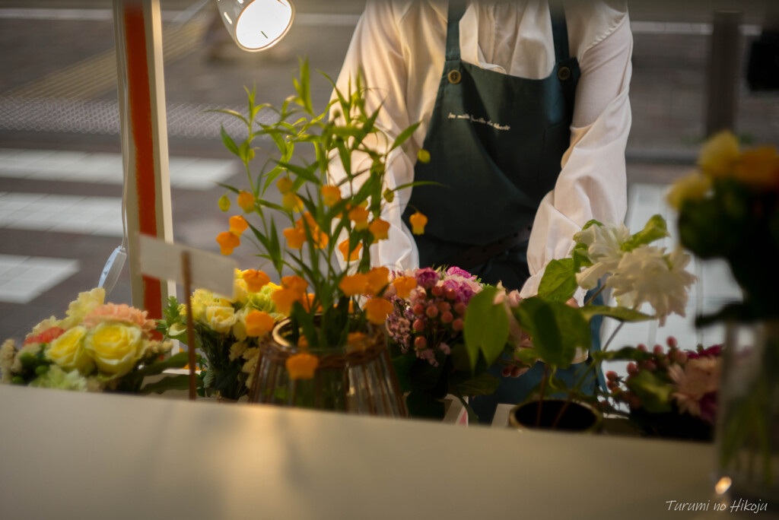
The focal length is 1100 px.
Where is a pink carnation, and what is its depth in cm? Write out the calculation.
Pixel: (120, 316)
Edges: (87, 315), (154, 320)
Size in the image = √((154 - 87)² + (320 - 315)²) = 67 px
True size ≈ 8.8 cm
Distance from the camera = focal length · true size / size in the image = 1100 · 8.8 / 67 = 144.5 cm
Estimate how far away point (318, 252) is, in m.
1.22
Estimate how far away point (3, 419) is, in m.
1.00
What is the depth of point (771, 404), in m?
0.87
